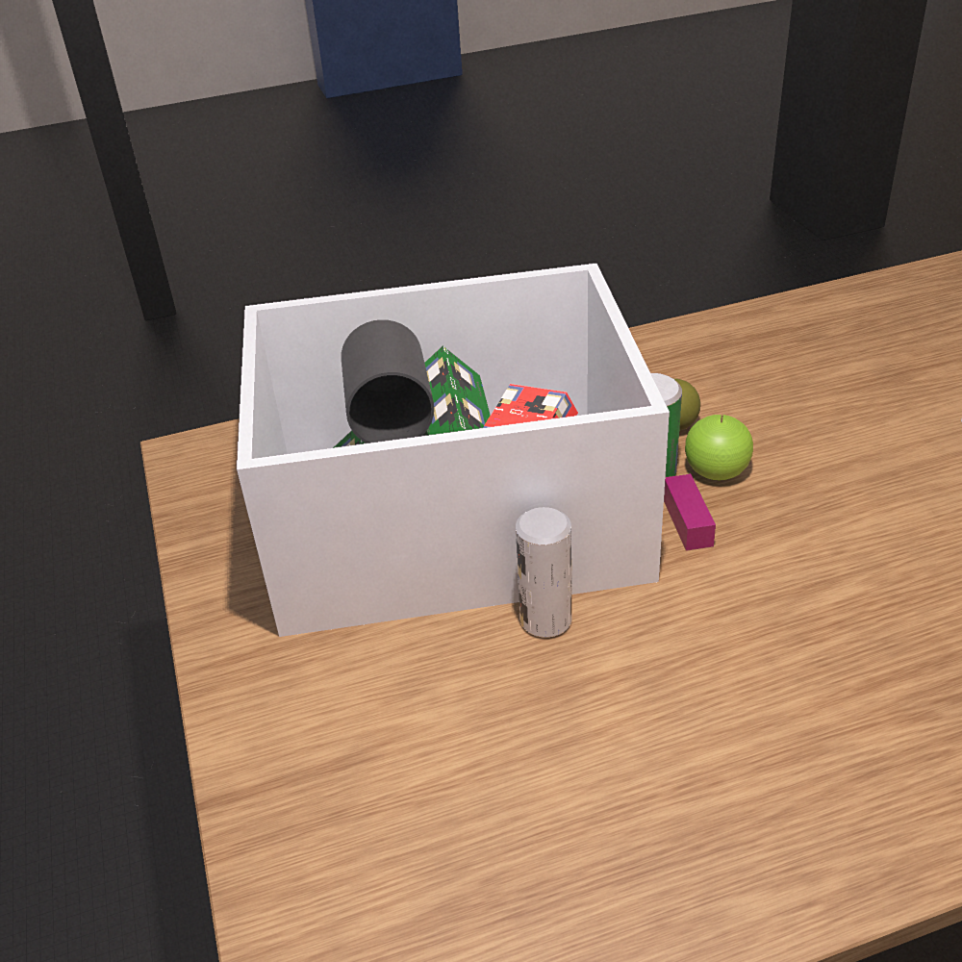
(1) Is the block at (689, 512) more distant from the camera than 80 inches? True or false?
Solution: false
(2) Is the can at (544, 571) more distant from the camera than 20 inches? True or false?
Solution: true
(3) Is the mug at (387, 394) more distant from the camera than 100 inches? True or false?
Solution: false
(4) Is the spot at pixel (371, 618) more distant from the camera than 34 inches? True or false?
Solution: true
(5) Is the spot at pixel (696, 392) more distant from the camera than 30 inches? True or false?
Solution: true
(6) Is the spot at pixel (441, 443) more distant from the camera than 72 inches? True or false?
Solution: false
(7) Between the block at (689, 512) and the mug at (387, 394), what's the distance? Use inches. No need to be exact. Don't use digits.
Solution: fourteen inches
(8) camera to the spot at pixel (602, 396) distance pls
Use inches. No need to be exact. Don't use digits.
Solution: forty-nine inches
